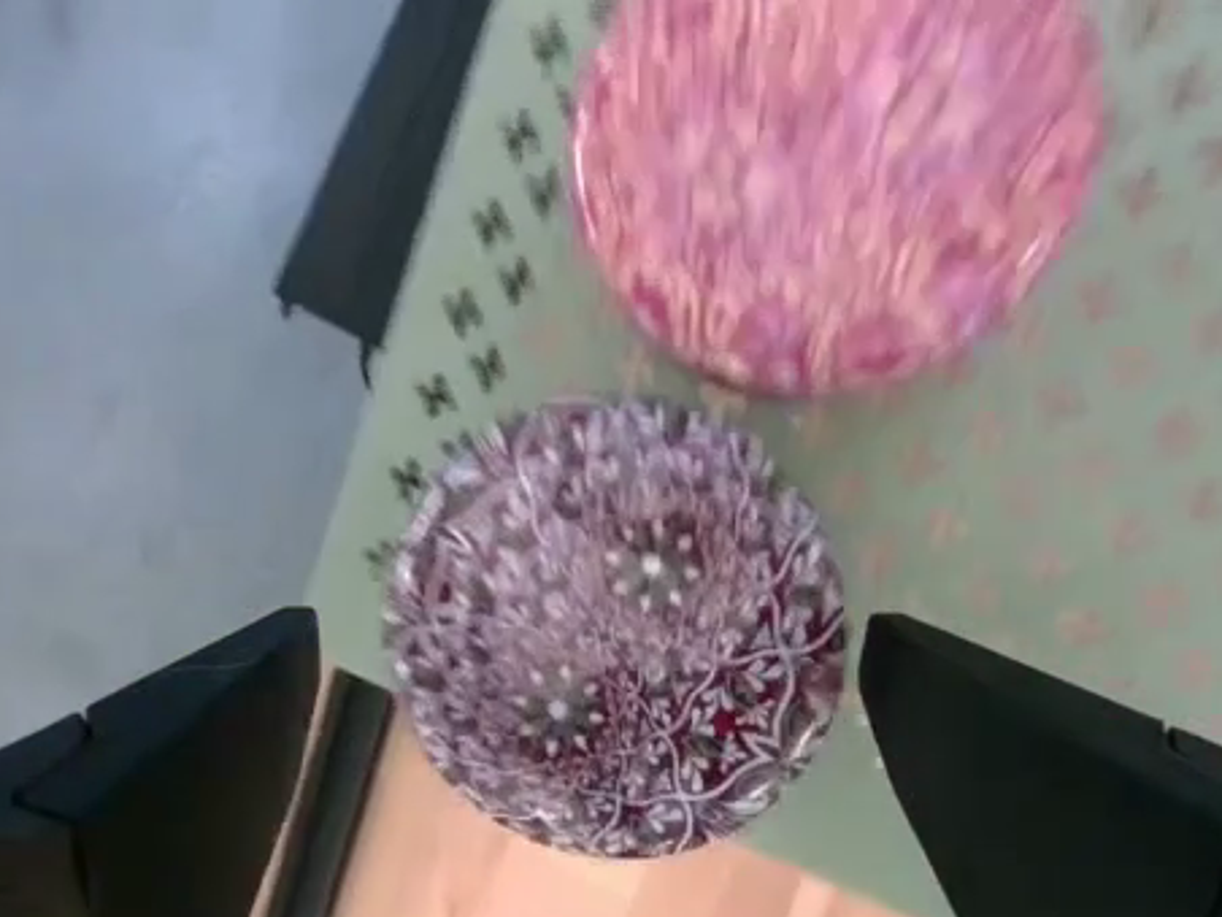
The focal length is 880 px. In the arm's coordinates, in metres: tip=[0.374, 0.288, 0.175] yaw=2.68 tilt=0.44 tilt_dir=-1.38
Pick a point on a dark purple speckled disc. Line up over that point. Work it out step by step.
Dark purple speckled disc: pixel (612, 623)
Spot straight below the gripper: (586, 648)
Gap right in the image ~ 0.004 m
Gap up in the image ~ 0.003 m
Image right, in the arm's axes = (cos(yaw), sin(yaw)) = (cos(2.68), sin(2.68)) = (-0.895, 0.445)
Image up, in the arm's axes = (-sin(yaw), cos(yaw)) = (-0.445, -0.895)
Move = gap right * image right + gap up * image up = 0.004 * (-0.895, 0.445) + 0.003 * (-0.445, -0.895) = (-0.005, -0.001) m
Goal = tip + move = (0.374, 0.288) + (-0.005, -0.001) = (0.369, 0.287) m
Length of the move = sqrt((-0.005)**2 + (-0.001)**2) = 0.005 m
Lined up already (within 0.02 m)? 0.005 < 0.02, so yes
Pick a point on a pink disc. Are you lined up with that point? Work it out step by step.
Pink disc: pixel (839, 177)
Spot straight below the gripper: (586, 648)
Gap right in the image ~ 0.030 m
Gap up in the image ~ 0.055 m
Image right, in the arm's axes = (cos(yaw), sin(yaw)) = (cos(2.68), sin(2.68)) = (-0.895, 0.445)
Image up, in the arm's axes = (-sin(yaw), cos(yaw)) = (-0.445, -0.895)
Move = gap right * image right + gap up * image up = 0.030 * (-0.895, 0.445) + 0.055 * (-0.445, -0.895) = (-0.051, -0.036) m
Goal = tip + move = (0.374, 0.288) + (-0.051, -0.036) = (0.323, 0.252) m
Length of the move = sqrt((-0.051)**2 + (-0.036)**2) = 0.062 m
Lined up (within 0.02 m)? 0.062 >= 0.02, so no
